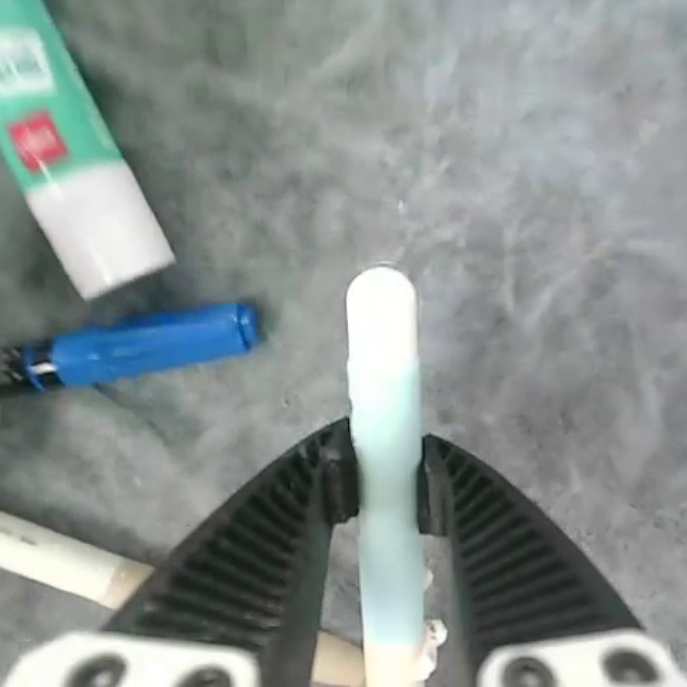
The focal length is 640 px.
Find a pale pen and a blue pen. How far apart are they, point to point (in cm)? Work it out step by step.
Pale pen: at (385, 359), depth ≈ 10.8 cm
Blue pen: at (142, 348), depth ≈ 13.2 cm
Gap in the image plane ≈ 5.1 cm
Depth gap = 13.2 − 10.8 = 2.4 cm
Total distance = √(gap in the image plane² + depth gap²) = √(5.1² + 2.4²) = 5.6 cm
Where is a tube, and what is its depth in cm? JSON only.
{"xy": [62, 156], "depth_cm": 11.9}
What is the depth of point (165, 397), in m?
0.145
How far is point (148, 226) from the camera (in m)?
0.128
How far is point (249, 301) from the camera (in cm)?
14.2
